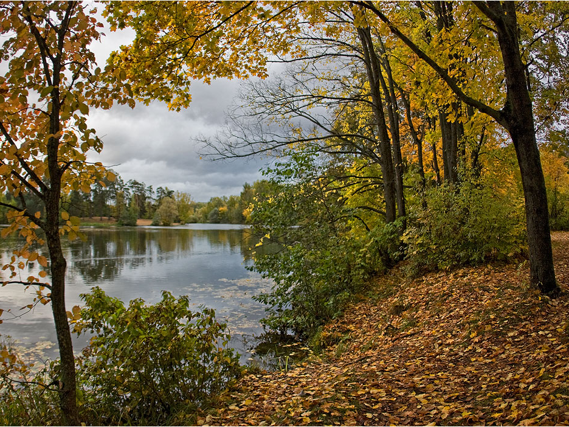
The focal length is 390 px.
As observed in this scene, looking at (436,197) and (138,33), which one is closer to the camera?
(138,33)

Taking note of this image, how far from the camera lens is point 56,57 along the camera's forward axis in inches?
101

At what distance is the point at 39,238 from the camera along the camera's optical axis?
7.77 feet

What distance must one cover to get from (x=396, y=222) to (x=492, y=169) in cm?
281

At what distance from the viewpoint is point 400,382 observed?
12.9ft

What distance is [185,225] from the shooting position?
68.6m

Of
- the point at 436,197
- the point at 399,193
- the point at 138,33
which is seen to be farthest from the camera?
the point at 399,193

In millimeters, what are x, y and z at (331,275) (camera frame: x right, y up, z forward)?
(1030, -1371, 8679)

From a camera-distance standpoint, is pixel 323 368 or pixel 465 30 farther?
pixel 465 30

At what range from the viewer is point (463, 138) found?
847 cm

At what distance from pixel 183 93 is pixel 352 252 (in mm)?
5916

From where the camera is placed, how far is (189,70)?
15.0ft

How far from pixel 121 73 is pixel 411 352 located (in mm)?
4425

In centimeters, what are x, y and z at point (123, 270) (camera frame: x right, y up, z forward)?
(-650, -230, 1557)

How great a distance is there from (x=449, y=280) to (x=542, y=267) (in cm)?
219

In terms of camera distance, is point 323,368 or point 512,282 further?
point 512,282

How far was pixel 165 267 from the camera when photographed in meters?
16.6

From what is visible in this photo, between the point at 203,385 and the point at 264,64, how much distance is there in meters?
4.41

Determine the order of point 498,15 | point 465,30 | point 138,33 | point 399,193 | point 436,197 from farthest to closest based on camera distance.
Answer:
point 399,193
point 436,197
point 465,30
point 498,15
point 138,33

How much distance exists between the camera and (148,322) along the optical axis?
418 centimetres

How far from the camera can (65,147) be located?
2.41 meters

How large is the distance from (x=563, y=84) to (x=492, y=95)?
150 centimetres

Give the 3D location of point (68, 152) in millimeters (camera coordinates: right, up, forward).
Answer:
(-1375, 389, 2440)
